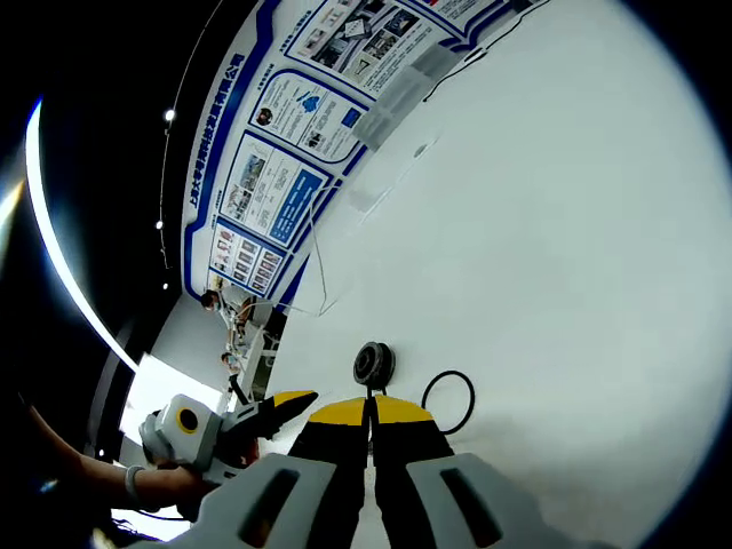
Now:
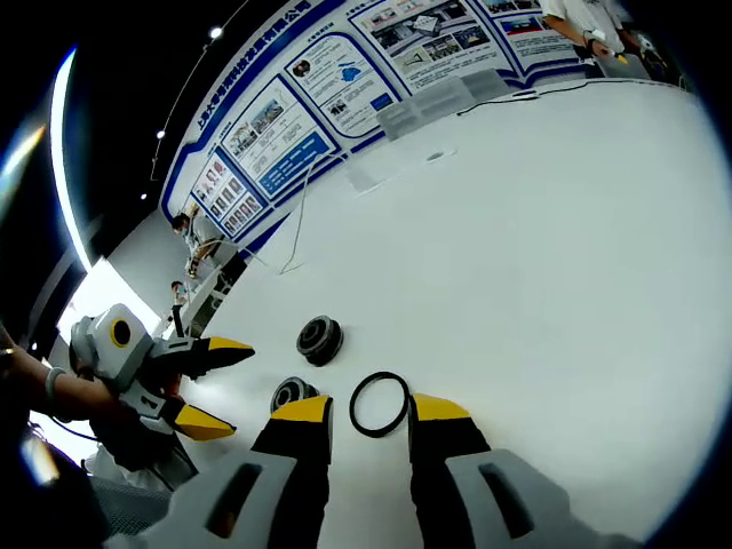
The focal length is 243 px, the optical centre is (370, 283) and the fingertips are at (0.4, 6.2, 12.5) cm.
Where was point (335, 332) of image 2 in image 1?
[385, 353]
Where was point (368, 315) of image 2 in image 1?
[415, 327]
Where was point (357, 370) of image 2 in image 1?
[420, 379]
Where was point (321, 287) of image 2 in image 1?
[363, 315]
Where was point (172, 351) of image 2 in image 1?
[241, 420]
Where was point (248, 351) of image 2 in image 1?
[312, 396]
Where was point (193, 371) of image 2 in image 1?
[267, 431]
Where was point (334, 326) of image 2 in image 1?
[383, 348]
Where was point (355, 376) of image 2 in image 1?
[420, 386]
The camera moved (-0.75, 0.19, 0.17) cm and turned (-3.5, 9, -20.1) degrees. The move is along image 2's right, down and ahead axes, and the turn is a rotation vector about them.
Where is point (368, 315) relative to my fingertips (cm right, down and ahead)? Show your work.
In image 1: (415, 327)
Lens distortion: small
Without the rotation = (415, 327) rotated by (3.5, -9, 20.1) degrees = (362, 318)
Disparity in x = 362 - 368 = -6 px, too small to triangulate
Depth by eye ≈ 21.1 cm
Right of the camera = (x - centre x) · depth / focal length = (368 - 370) · 21.1 / 243 = -0.2 cm
Down from the camera = (y - centre y) · depth / focal length = (315 - 283) · 21.1 / 243 = 2.8 cm
From the fingertips = (right, down, depth) - fingertips = (-0.2, 2.8, 21.1) - (0.4, 6.2, 12.5) = (-0.6, -3.4, 8.6) cm
Between the fingers? no
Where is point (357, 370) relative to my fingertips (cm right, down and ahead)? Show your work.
In image 1: (420, 379)
Lens distortion: too large to triangulate
Depth by eye ≈ 17.3 cm
Right of the camera ≈ -1.0 cm
Down from the camera ≈ 6.5 cm
From the fingertips = (right, down, depth) - fingertips = (-1.0, 6.5, 17.3) - (0.4, 6.2, 12.5) = (-1.4, 0.3, 4.8) cm
Between the fingers? no
